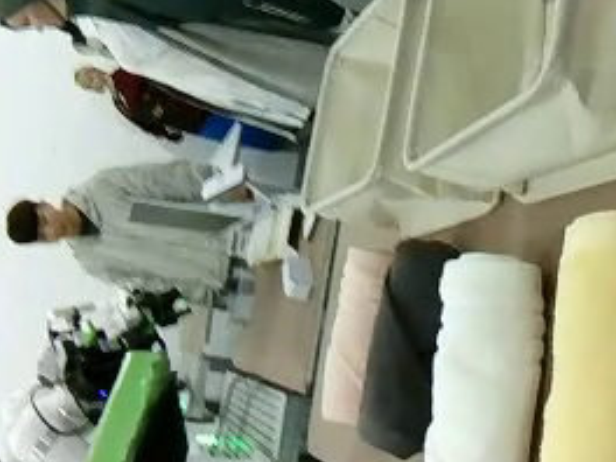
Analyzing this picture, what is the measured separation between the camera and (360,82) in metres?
1.056

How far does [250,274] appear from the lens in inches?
124.56

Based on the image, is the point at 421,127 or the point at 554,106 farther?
the point at 421,127

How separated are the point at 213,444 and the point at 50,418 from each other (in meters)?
1.778

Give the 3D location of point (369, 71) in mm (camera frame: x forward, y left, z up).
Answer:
(1055, -76, 201)

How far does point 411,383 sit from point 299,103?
4.843 ft

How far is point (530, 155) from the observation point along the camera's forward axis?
0.592 meters

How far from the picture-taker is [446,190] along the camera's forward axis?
2.636 feet

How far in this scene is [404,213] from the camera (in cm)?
93.1

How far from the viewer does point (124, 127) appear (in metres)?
5.603

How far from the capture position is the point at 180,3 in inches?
80.63

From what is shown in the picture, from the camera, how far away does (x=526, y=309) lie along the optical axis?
25.60 inches

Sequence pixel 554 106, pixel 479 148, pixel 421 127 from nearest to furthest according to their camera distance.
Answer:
1. pixel 554 106
2. pixel 479 148
3. pixel 421 127

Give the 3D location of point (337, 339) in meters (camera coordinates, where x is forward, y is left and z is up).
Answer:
(0.999, -0.033, -0.129)

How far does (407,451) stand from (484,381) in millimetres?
186

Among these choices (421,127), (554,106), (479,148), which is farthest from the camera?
(421,127)

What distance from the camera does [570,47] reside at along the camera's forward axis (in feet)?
1.554

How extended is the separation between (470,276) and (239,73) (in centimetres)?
156.0

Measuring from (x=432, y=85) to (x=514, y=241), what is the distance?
161mm

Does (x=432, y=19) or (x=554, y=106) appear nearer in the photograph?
(x=554, y=106)

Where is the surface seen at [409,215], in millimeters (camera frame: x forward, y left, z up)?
(926, -111, 16)

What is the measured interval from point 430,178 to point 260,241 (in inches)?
81.77

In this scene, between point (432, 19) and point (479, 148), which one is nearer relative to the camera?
point (479, 148)
